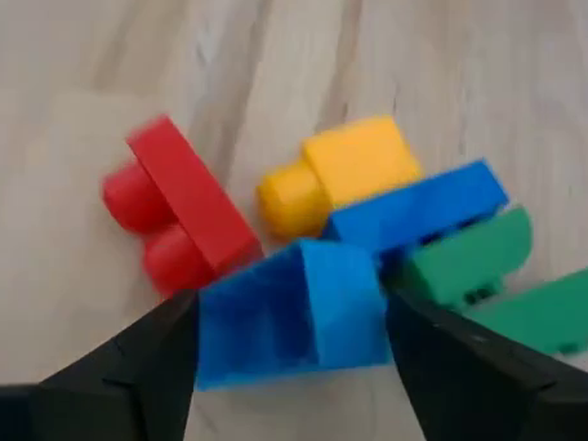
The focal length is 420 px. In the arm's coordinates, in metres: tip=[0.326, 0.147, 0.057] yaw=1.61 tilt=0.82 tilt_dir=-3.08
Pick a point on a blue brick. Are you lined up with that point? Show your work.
Blue brick: at (316, 284)
Where the gripper would land if lowered vertically: (296, 305)
Error right in the picture: about 0.005 m
Error up in the picture: about 0.004 m
Picture right, in the arm's axes = (cos(yaw), sin(yaw)) = (cos(1.61), sin(1.61)) = (-0.039, 0.999)
Picture up, in the arm's axes = (-sin(yaw), cos(yaw)) = (-0.999, -0.039)
Move = error right * picture right + error up * picture up = 0.005 * (-0.039, 0.999) + 0.004 * (-0.999, -0.039) = (-0.004, 0.005) m
Target = tip + move = (0.326, 0.147) + (-0.004, 0.005) = (0.322, 0.152) m
Distance to move = sqrt((-0.004)^2 + 0.005^2) = 0.006 m
Lined up (within 0.02 m)? 0.006 < 0.02, so yes
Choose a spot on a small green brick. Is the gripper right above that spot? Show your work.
Small green brick: at (583, 304)
Where the gripper would land if lowered vertically: (296, 305)
Error right in the picture: about 0.095 m
Error up in the picture: about 0.007 m
Picture right, in the arm's axes = (cos(yaw), sin(yaw)) = (cos(1.61), sin(1.61)) = (-0.039, 0.999)
Picture up, in the arm's axes = (-sin(yaw), cos(yaw)) = (-0.999, -0.039)
Move = error right * picture right + error up * picture up = 0.095 * (-0.039, 0.999) + 0.007 * (-0.999, -0.039) = (-0.011, 0.095) m
Target = tip + move = (0.326, 0.147) + (-0.011, 0.095) = (0.315, 0.242) m
Distance to move = sqrt((-0.011)^2 + 0.095^2) = 0.096 m
Lined up (within 0.02 m)? 0.096 >= 0.02, so no
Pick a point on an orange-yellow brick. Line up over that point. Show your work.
Orange-yellow brick: at (356, 161)
Where the gripper would land if lowered vertically: (296, 305)
Error right in the picture: about 0.026 m
Error up in the picture: about 0.061 m
Picture right, in the arm's axes = (cos(yaw), sin(yaw)) = (cos(1.61), sin(1.61)) = (-0.039, 0.999)
Picture up, in the arm's axes = (-sin(yaw), cos(yaw)) = (-0.999, -0.039)
Move = error right * picture right + error up * picture up = 0.026 * (-0.039, 0.999) + 0.061 * (-0.999, -0.039) = (-0.062, 0.024) m
Target = tip + move = (0.326, 0.147) + (-0.062, 0.024) = (0.264, 0.171) m
Distance to move = sqrt((-0.062)^2 + 0.024^2) = 0.066 m
Lined up to begin with (within 0.02 m)? 0.066 >= 0.02, so no
